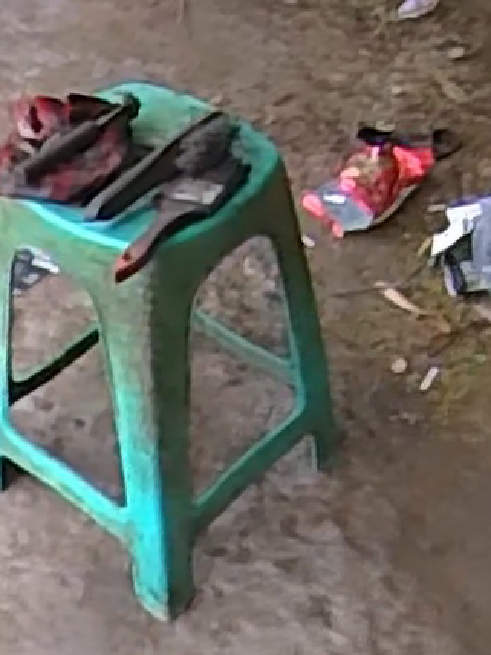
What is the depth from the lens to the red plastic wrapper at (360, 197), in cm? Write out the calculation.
Edge pixels: (328, 229), (429, 146)
Actual size across the view ~ 20.6 cm
Size in the image = sqrt((429 - 328)**2 + (229 - 146)**2) = 131 px
Focal length ~ 1210 px
Distance = focal length * actual size / size in the image = 1210 * 20.6 / 131 = 190.3 cm
